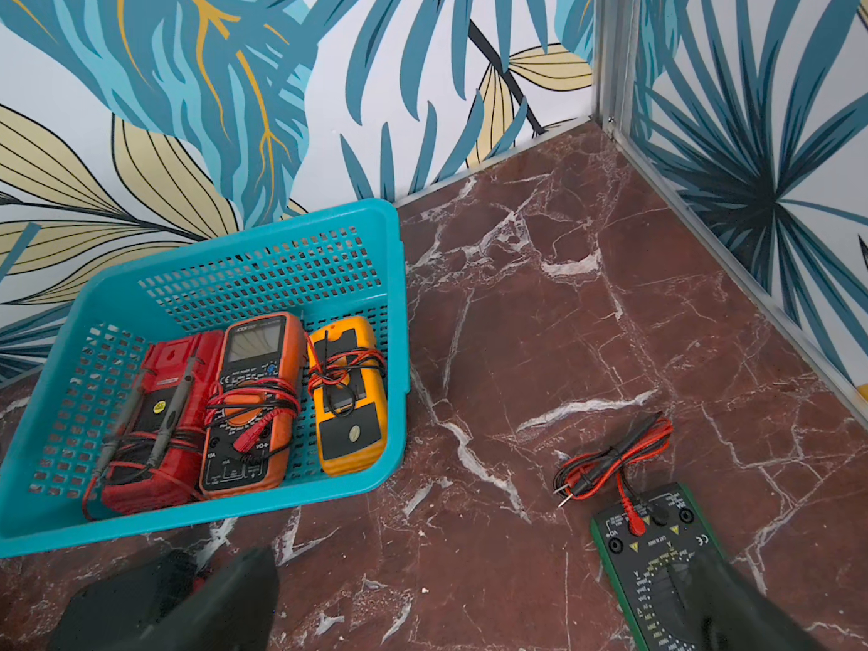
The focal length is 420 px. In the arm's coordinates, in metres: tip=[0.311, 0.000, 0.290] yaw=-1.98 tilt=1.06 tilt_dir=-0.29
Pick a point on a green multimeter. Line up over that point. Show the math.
Green multimeter: pixel (636, 559)
Spot straight below the gripper: (549, 610)
Gap right in the picture ≈ 0.066 m
Gap up in the picture ≈ 0.029 m
Picture right, in the arm's axes = (cos(yaw), sin(yaw)) = (cos(-1.98), sin(-1.98)) = (-0.398, -0.917)
Picture up, in the arm's axes = (-sin(yaw), cos(yaw)) = (0.917, -0.398)
Move = gap right × picture right + gap up × picture up = 0.066 × (-0.398, -0.917) + 0.029 × (0.917, -0.398) = (0.000, -0.072) m
Target = tip + move = (0.311, 0.000) + (0.000, -0.072) = (0.311, -0.072) m
Distance to move = √(0.000² + (-0.072)²) = 0.072 m
Lined up to begin with (within 0.02 m)? 0.072 ≥ 0.02, so no
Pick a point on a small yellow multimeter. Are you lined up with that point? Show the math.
Small yellow multimeter: pixel (347, 387)
Spot straight below the gripper: (549, 610)
Gap right in the picture ≈ -0.171 m
Gap up in the picture ≈ 0.166 m
Picture right, in the arm's axes = (cos(yaw), sin(yaw)) = (cos(-1.98), sin(-1.98)) = (-0.398, -0.917)
Picture up, in the arm's axes = (-sin(yaw), cos(yaw)) = (0.917, -0.398)
Move = gap right × picture right + gap up × picture up = -0.171 × (-0.398, -0.917) + 0.166 × (0.917, -0.398) = (0.220, 0.091) m
Target = tip + move = (0.311, 0.000) + (0.220, 0.091) = (0.531, 0.091) m
Distance to move = √(0.220² + 0.091²) = 0.238 m
Lined up (within 0.02 m)? 0.238 ≥ 0.02, so no
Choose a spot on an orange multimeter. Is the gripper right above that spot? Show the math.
Orange multimeter: pixel (255, 400)
Spot straight below the gripper: (549, 610)
Gap right in the picture ≈ -0.259 m
Gap up in the picture ≈ 0.156 m
Picture right, in the arm's axes = (cos(yaw), sin(yaw)) = (cos(-1.98), sin(-1.98)) = (-0.398, -0.917)
Picture up, in the arm's axes = (-sin(yaw), cos(yaw)) = (0.917, -0.398)
Move = gap right × picture right + gap up × picture up = -0.259 × (-0.398, -0.917) + 0.156 × (0.917, -0.398) = (0.246, 0.175) m
Target = tip + move = (0.311, 0.000) + (0.246, 0.175) = (0.557, 0.175) m
Distance to move = √(0.246² + 0.175²) = 0.302 m
Lined up (within 0.02 m)? 0.302 ≥ 0.02, so no
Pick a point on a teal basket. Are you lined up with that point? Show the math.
Teal basket: pixel (318, 266)
Spot straight below the gripper: (549, 610)
Gap right in the picture ≈ -0.220 m
Gap up in the picture ≈ 0.296 m
Picture right, in the arm's axes = (cos(yaw), sin(yaw)) = (cos(-1.98), sin(-1.98)) = (-0.398, -0.917)
Picture up, in the arm's axes = (-sin(yaw), cos(yaw)) = (0.917, -0.398)
Move = gap right × picture right + gap up × picture up = -0.220 × (-0.398, -0.917) + 0.296 × (0.917, -0.398) = (0.359, 0.084) m
Target = tip + move = (0.311, 0.000) + (0.359, 0.084) = (0.670, 0.084) m
Distance to move = √(0.359² + 0.084²) = 0.369 m
Lined up (within 0.02 m)? 0.369 ≥ 0.02, so no
